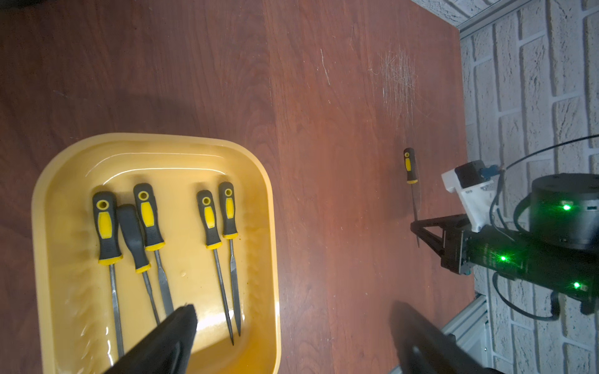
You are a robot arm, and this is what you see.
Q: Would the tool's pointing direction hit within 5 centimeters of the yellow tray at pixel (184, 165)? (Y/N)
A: N
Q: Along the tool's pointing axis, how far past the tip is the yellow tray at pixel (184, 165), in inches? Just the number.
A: 6.1
